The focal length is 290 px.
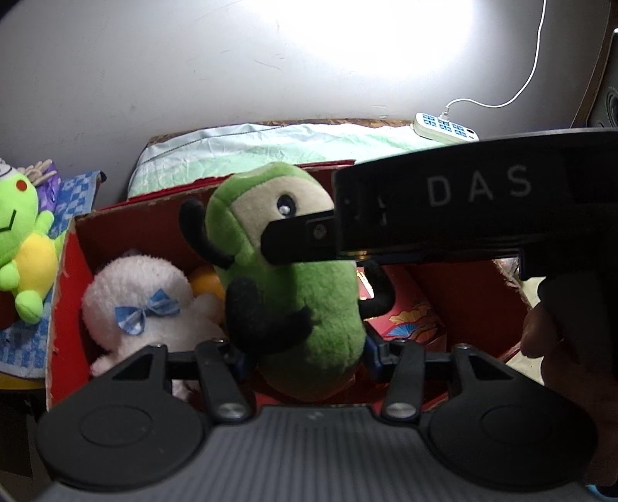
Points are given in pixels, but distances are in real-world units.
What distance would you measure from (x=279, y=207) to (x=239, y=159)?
0.38 meters

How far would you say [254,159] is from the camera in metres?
0.46

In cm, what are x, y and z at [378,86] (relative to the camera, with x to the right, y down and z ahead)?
(14.5, -41.4, 60.0)

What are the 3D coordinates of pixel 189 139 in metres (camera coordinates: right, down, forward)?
(-0.247, -0.223, 0.475)

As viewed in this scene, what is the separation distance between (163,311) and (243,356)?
0.08 metres

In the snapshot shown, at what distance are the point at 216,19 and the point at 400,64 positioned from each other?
0.44 metres

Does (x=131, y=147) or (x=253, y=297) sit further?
(x=131, y=147)

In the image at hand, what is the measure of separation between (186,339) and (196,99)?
1.752 feet

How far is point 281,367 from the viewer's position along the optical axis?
4.48 inches

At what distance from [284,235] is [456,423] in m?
0.08

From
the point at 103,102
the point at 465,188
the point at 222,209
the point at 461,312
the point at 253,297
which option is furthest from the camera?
the point at 103,102

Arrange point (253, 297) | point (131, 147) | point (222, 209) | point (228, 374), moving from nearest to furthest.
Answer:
1. point (228, 374)
2. point (253, 297)
3. point (222, 209)
4. point (131, 147)

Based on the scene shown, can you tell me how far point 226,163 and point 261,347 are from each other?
16.35 inches

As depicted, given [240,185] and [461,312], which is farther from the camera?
[461,312]

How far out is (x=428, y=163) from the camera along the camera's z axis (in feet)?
0.16

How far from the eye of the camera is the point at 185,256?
23.0 centimetres

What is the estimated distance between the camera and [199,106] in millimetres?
503

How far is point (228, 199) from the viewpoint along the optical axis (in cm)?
12.6

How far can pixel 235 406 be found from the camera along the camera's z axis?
0.202 ft

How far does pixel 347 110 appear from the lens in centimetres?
63.2

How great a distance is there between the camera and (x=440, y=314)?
0.24 metres

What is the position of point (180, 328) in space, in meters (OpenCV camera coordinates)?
(-0.081, 0.042, 0.151)

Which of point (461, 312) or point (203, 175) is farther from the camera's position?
point (203, 175)
